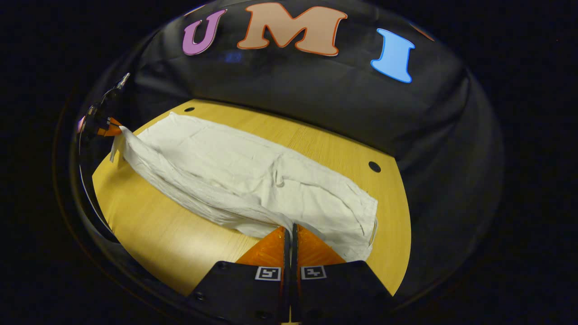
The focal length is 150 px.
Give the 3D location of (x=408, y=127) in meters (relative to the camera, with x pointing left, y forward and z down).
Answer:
(-0.484, 0.422, -0.178)

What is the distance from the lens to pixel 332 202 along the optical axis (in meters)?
0.312

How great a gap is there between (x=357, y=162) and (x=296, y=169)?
24.9 cm

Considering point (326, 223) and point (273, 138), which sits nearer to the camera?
point (326, 223)

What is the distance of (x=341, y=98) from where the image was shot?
443mm

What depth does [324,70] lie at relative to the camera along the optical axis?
1.261 feet

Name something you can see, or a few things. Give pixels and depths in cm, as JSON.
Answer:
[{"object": "loose drawstring", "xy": [375, 230], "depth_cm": 28.5}, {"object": "dark cloth wall", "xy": [316, 104], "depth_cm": 49.0}]

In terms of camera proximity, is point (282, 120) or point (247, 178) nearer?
point (247, 178)

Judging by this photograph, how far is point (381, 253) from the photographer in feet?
0.787

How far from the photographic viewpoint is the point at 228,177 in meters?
0.311

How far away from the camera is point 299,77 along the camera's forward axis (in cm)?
42.8

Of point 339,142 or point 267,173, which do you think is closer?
point 267,173

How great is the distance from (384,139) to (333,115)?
0.250 m

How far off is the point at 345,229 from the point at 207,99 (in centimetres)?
87.6

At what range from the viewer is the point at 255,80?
468mm

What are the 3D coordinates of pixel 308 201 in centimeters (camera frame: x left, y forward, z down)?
(-4.1, 30.7, 8.6)

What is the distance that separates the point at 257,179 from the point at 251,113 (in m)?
0.428

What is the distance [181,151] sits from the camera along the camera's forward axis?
1.104ft
